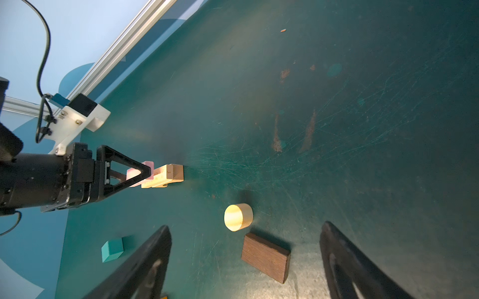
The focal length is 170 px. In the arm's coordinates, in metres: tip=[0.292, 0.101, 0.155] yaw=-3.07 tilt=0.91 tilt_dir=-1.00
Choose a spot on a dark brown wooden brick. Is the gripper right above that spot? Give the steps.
Dark brown wooden brick: at (263, 254)
Where the gripper would land: (299, 209)
Error right in the image ≈ -0.046 m
Error up in the image ≈ -0.050 m
Image right, in the arm's axes = (cos(yaw), sin(yaw)) = (cos(-3.07), sin(-3.07)) = (-0.997, -0.072)
Image up, in the arm's axes = (-sin(yaw), cos(yaw)) = (0.072, -0.997)
Move = error right × image right + error up × image up = -0.046 × (-0.997, -0.072) + (-0.050) × (0.072, -0.997) = (0.042, 0.053) m
Target = tip + move = (0.292, 0.101) + (0.042, 0.053) = (0.334, 0.154) m
Distance to move = √(0.042² + 0.053²) = 0.068 m
Lined up (within 0.02 m)? 0.068 ≥ 0.02, so no
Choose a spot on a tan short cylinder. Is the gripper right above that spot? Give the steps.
Tan short cylinder: at (238, 213)
Where the gripper would land: (299, 209)
Error right in the image ≈ -0.072 m
Error up in the image ≈ -0.005 m
Image right, in the arm's axes = (cos(yaw), sin(yaw)) = (cos(-3.07), sin(-3.07)) = (-0.997, -0.072)
Image up, in the arm's axes = (-sin(yaw), cos(yaw)) = (0.072, -0.997)
Move = error right × image right + error up × image up = -0.072 × (-0.997, -0.072) + (-0.005) × (0.072, -0.997) = (0.071, 0.010) m
Target = tip + move = (0.292, 0.101) + (0.071, 0.010) = (0.363, 0.111) m
Distance to move = √(0.071² + 0.010²) = 0.072 m
Lined up (within 0.02 m)? 0.072 ≥ 0.02, so no
